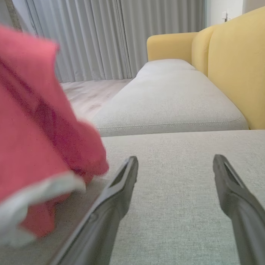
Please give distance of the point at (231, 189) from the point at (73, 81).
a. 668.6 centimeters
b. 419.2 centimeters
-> b
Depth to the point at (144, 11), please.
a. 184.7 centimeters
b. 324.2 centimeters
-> b
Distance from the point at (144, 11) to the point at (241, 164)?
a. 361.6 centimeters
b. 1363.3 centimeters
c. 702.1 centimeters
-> a
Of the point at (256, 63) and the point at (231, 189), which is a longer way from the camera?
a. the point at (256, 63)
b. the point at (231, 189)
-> a
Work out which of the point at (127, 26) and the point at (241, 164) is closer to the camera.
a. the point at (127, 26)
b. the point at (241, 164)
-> b
